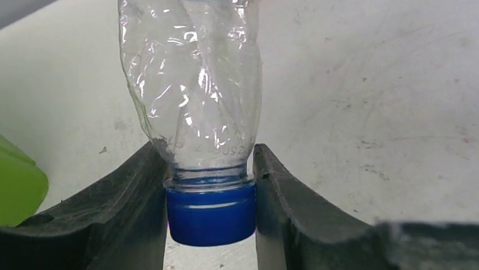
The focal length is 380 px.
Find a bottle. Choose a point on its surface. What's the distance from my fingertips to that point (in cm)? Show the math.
Where the fingertips would meet: at (210, 150), depth ~ 14.9 cm
Bottle: at (190, 58), depth ~ 10.7 cm
Ahead = object depth - fingertip depth = 10.7 - 14.9 = -4.2 cm
Right of the fingertips ~ -0.4 cm
Down from the fingertips ~ -3.1 cm
Distance = sqrt(ahead**2 + right**2 + down**2) = sqrt((-4.2)**2 + (-0.4)**2 + (-3.1)**2) = 5.2 cm
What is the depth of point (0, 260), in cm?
4.2
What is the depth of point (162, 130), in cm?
10.9
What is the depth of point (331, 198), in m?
0.43
